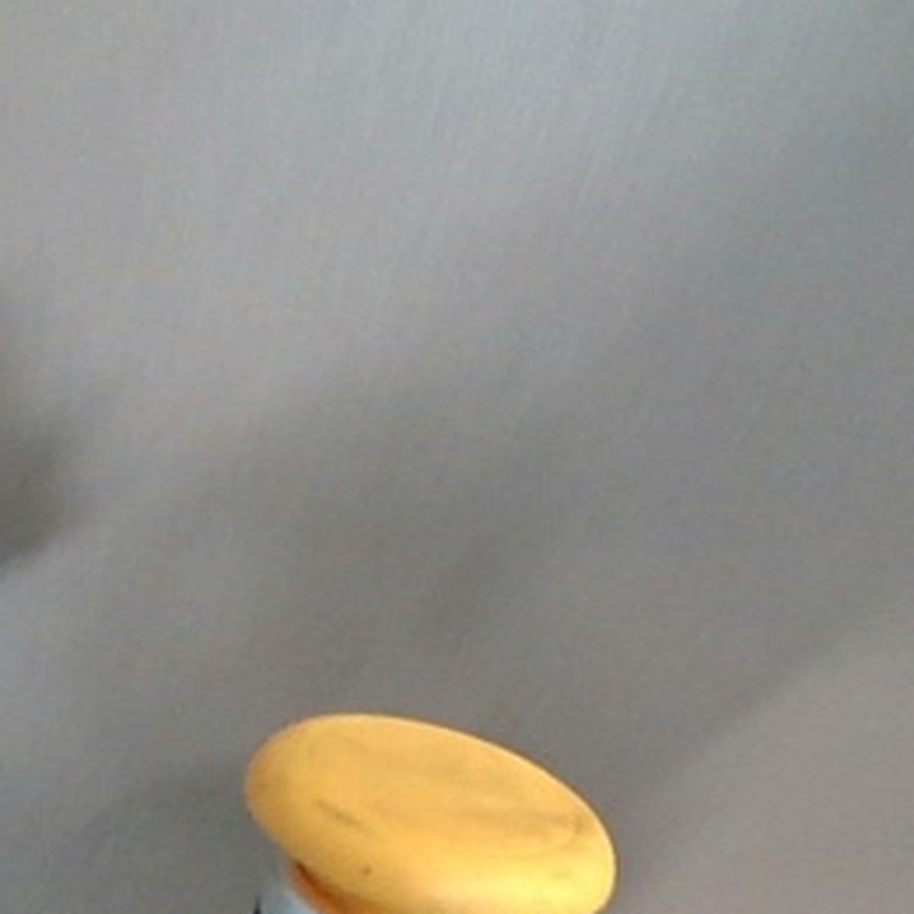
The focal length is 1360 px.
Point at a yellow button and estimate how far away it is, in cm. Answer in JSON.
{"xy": [432, 842], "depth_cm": 12.6}
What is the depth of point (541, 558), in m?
0.209
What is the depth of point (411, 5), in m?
0.193
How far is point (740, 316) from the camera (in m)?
0.206
